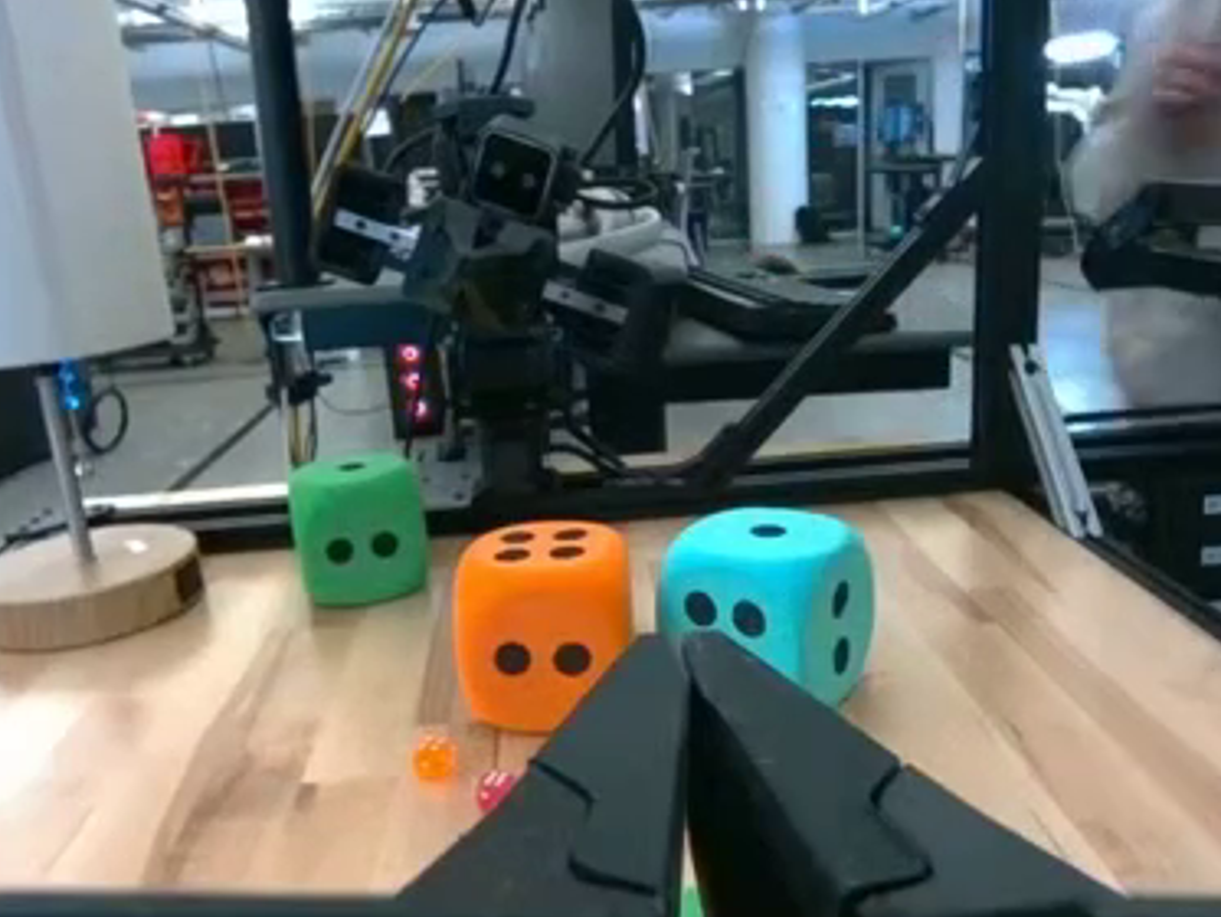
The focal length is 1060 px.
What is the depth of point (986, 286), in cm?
75.0
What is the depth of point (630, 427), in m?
1.098
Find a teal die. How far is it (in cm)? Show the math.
Location: (767, 574)
Edge pixels: (673, 546), (873, 627)
Size in the image = √((873 - 673)² + (627 - 546)²) = 216 px
Actual size ≈ 10.4 cm
Depth = focal length · actual size / size in the image = 1060 · 10.4 / 216 = 51.0 cm
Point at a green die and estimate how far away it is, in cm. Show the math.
Location: (355, 496)
Edge pixels: (347, 460), (371, 602)
Size in the image = √((371 - 347)² + (602 - 460)²) = 144 px
Actual size ≈ 9.0 cm
Depth = focal length · actual size / size in the image = 1060 · 9.0 / 144 = 66.2 cm
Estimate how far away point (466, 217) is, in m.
0.579
